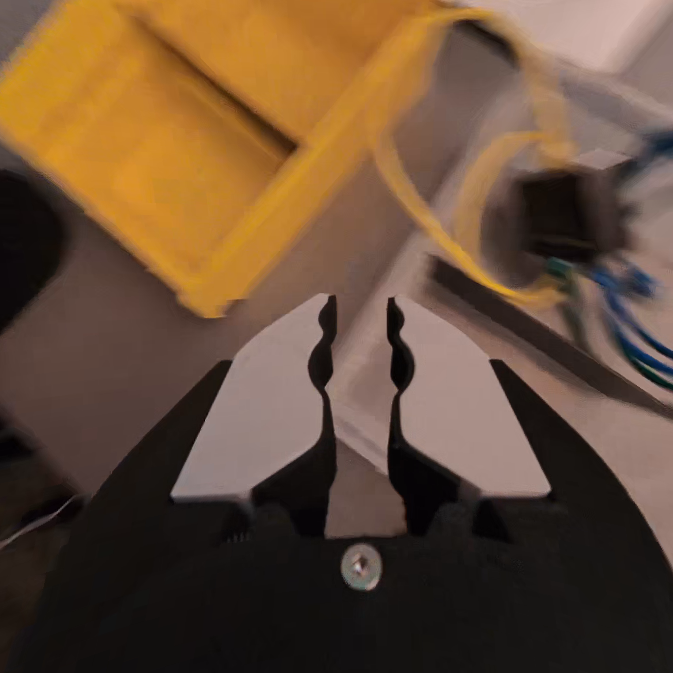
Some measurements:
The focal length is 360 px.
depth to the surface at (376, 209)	32.3 centimeters.
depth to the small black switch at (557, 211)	22.6 centimeters.
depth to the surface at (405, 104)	31.2 centimeters.
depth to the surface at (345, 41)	32.7 centimeters.
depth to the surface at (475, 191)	23.1 centimeters.
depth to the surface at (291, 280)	33.8 centimeters.
